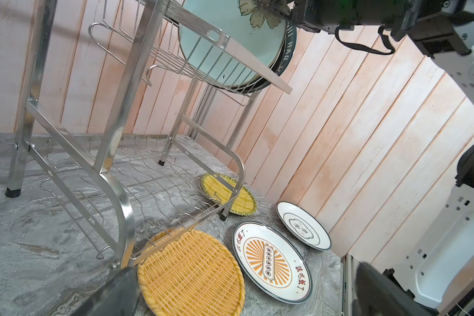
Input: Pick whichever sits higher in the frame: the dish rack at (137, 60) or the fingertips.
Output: the dish rack at (137, 60)
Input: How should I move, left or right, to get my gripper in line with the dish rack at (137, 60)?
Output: left
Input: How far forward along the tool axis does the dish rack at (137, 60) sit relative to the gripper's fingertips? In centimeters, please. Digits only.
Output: 16.2
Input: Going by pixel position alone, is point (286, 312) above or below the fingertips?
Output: below
